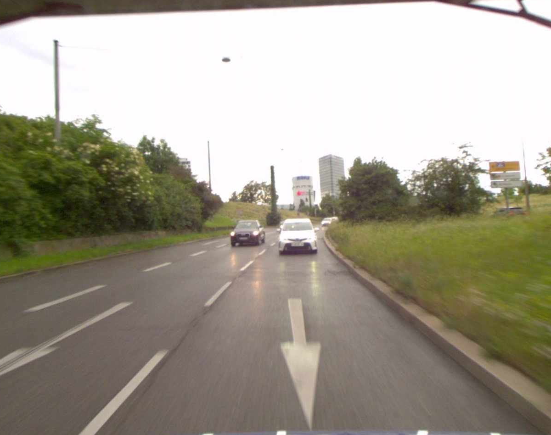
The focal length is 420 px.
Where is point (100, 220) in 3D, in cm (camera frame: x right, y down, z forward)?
(-913, 21, 2202)

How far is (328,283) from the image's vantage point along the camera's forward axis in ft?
34.9

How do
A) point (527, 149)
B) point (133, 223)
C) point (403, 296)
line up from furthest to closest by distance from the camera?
point (527, 149) > point (133, 223) > point (403, 296)

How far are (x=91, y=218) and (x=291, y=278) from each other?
15.1 m

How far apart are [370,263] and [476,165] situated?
18893 mm

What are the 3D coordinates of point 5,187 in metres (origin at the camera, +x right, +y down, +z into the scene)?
(-9.69, -1.06, 15.21)

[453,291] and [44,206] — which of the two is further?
[44,206]

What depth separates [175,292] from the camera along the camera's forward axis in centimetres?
1000

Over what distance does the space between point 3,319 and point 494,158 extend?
2639 cm

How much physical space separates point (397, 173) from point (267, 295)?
20122mm

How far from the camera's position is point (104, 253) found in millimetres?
18663

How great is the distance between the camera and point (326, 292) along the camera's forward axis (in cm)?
928

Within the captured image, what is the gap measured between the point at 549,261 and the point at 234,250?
17.2 meters

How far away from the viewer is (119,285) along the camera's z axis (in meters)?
11.4

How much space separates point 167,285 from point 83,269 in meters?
6.41

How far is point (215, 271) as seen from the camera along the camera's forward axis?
13.8 m

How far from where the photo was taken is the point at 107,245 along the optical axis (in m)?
23.2

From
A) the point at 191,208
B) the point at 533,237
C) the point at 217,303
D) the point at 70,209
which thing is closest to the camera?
the point at 217,303

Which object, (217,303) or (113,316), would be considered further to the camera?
(217,303)

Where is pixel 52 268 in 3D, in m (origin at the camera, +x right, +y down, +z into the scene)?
(-7.78, 1.80, 14.71)

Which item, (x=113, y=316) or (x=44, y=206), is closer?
(x=113, y=316)

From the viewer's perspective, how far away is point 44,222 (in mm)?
17519

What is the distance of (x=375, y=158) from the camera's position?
2779 centimetres
